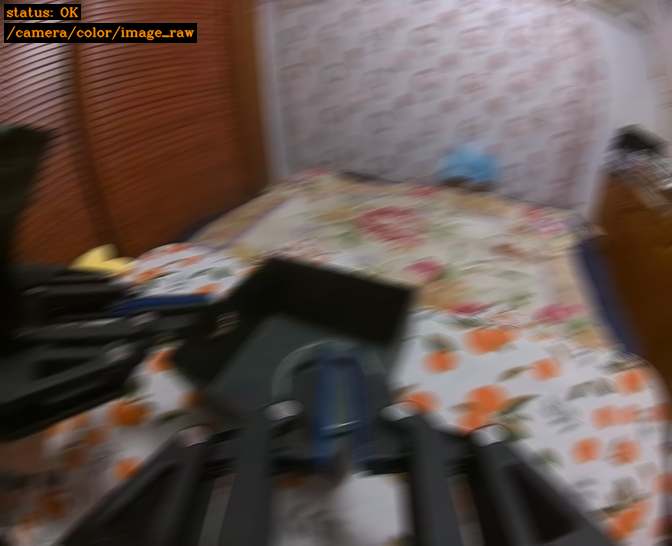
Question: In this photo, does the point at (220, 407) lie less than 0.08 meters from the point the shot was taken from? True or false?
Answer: false

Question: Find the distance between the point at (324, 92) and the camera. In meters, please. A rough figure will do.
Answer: From the viewpoint of this photo, the point at (324, 92) is 1.78 meters away.

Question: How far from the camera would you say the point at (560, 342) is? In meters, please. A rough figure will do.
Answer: Relative to the camera, the point at (560, 342) sits at a depth of 0.20 meters.

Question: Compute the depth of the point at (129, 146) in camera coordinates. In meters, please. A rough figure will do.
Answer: The camera sees the point at (129, 146) at a depth of 0.69 meters.

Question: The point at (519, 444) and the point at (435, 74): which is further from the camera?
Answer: Of the pair the point at (519, 444) and the point at (435, 74), the one farther out is the point at (435, 74).

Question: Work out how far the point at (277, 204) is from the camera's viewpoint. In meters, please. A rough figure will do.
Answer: The camera is separated from the point at (277, 204) by 1.13 meters.

